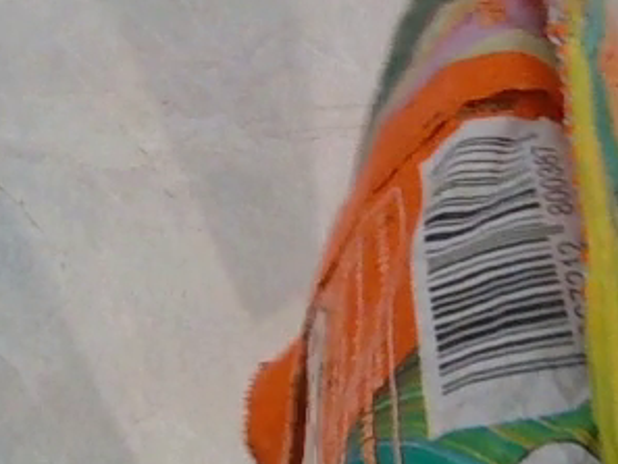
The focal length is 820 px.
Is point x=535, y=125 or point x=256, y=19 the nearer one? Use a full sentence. Of point x=535, y=125 and point x=256, y=19, the lower depth value goes to point x=535, y=125.
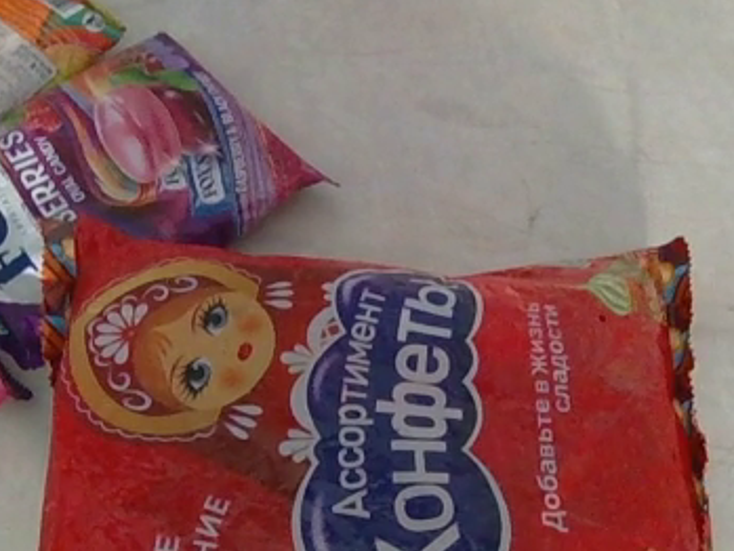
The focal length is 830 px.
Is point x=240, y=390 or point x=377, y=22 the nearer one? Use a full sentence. Of point x=240, y=390 and point x=377, y=22, the lower depth value goes to point x=240, y=390.
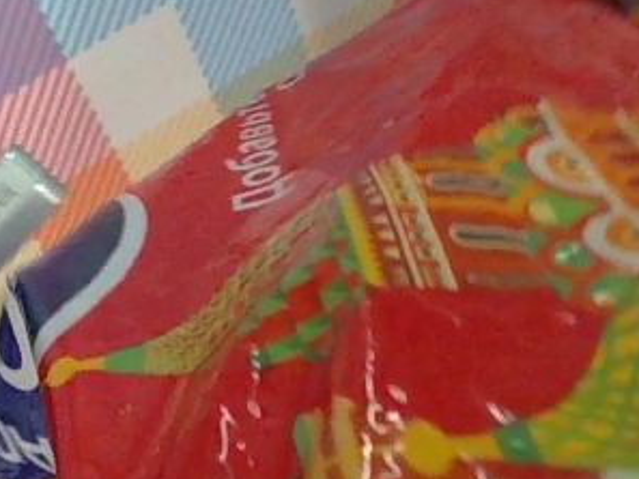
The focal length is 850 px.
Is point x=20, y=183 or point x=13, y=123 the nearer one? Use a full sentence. Of point x=20, y=183 and point x=13, y=123, the lower depth value goes to point x=20, y=183.
